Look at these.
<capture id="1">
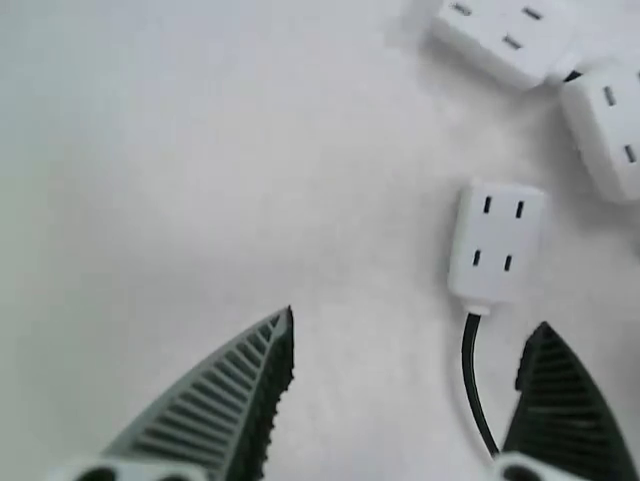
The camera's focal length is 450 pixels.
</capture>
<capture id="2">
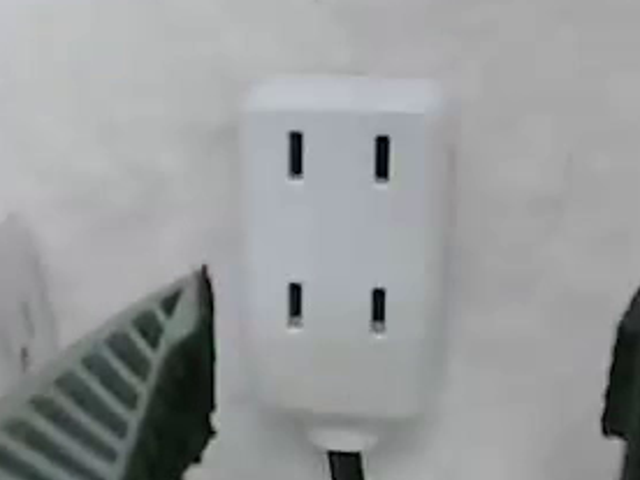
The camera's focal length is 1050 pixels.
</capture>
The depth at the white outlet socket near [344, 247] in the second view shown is 13.9 cm.
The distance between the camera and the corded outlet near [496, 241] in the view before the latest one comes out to 17.5 cm.
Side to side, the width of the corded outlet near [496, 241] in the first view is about 3.1 cm.
